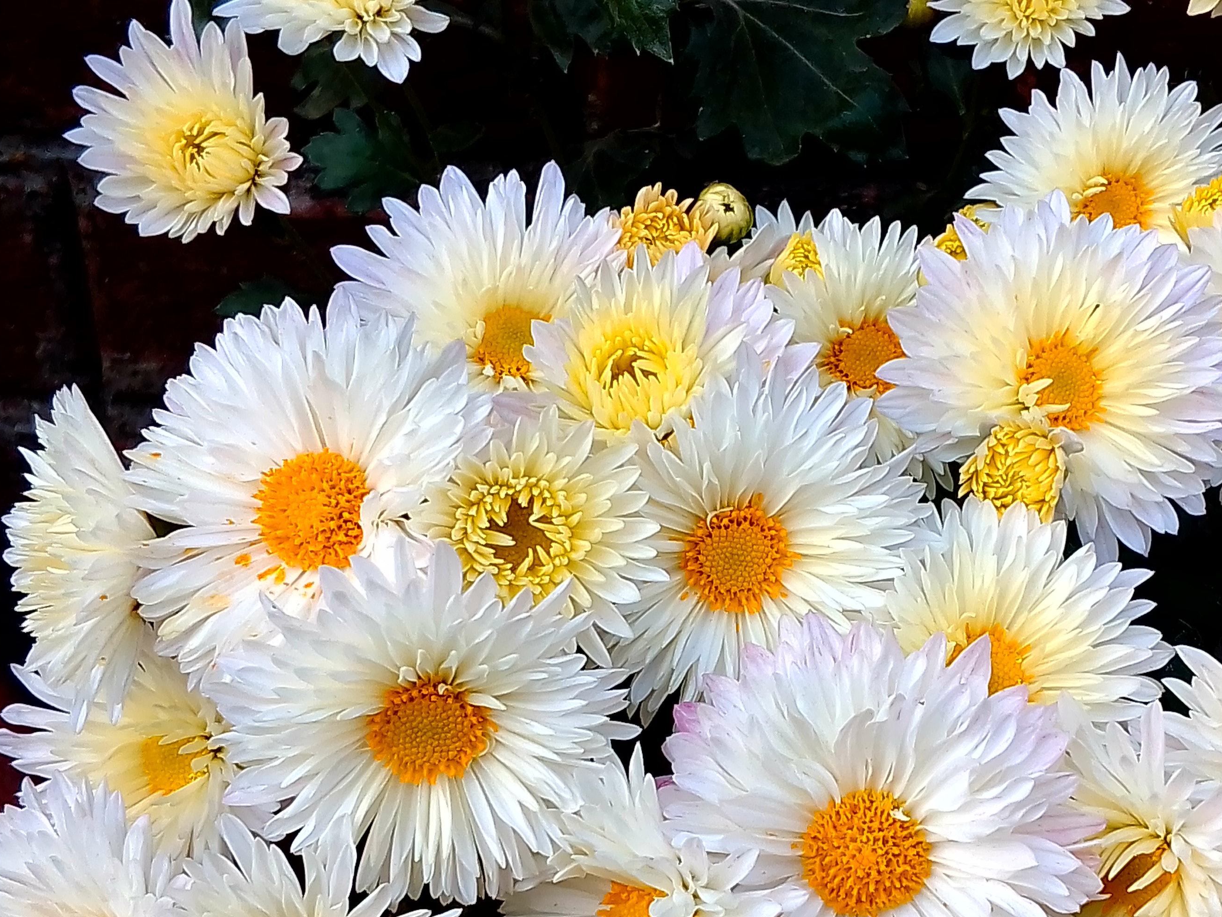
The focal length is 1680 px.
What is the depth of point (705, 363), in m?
0.252
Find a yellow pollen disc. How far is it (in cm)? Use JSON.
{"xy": [865, 853], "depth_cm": 22.9}
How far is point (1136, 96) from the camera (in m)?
0.306
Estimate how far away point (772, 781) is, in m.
0.226
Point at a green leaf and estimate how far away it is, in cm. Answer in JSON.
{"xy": [365, 160], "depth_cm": 32.2}
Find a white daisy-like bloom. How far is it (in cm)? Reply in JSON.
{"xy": [892, 824], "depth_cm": 23.0}
